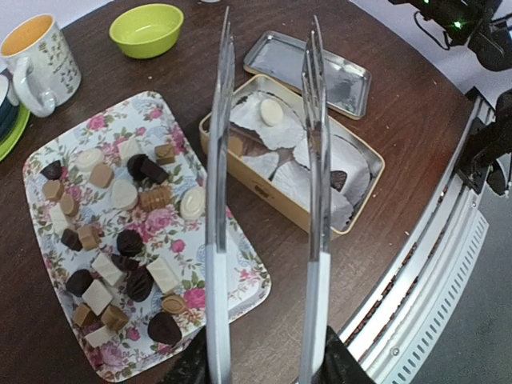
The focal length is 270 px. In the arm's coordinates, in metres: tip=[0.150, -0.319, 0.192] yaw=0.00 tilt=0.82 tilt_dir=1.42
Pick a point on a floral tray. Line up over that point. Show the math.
Floral tray: at (241, 273)
Spot straight below the gripper: (237, 317)
Gap right in the picture: about 0.004 m
Gap up in the picture: about 0.046 m
Picture right, in the arm's axes = (cos(yaw), sin(yaw)) = (cos(0.00), sin(0.00)) = (1.000, 0.000)
Picture up, in the arm's axes = (-sin(yaw), cos(yaw)) = (0.000, 1.000)
Move = gap right * picture right + gap up * picture up = 0.004 * (1.000, 0.000) + 0.046 * (0.000, 1.000) = (0.004, 0.046) m
New position = tip + move = (0.150, -0.319) + (0.004, 0.046) = (0.154, -0.273) m
Distance to move = sqrt(0.004^2 + 0.046^2) = 0.046 m
Lined up before the move (within 0.02 m)? 0.046 >= 0.02, so no
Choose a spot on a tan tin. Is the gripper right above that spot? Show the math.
Tan tin: at (264, 193)
Spot straight below the gripper: (237, 317)
Gap right in the picture: about 0.024 m
Gap up in the picture: about 0.129 m
Picture right, in the arm's axes = (cos(yaw), sin(yaw)) = (cos(0.00), sin(0.00)) = (1.000, 0.000)
Picture up, in the arm's axes = (-sin(yaw), cos(yaw)) = (0.000, 1.000)
Move = gap right * picture right + gap up * picture up = 0.024 * (1.000, 0.000) + 0.129 * (0.000, 1.000) = (0.024, 0.129) m
New position = tip + move = (0.150, -0.319) + (0.024, 0.129) = (0.174, -0.190) m
Distance to move = sqrt(0.024^2 + 0.129^2) = 0.131 m
Lined up (within 0.02 m)? 0.131 >= 0.02, so no
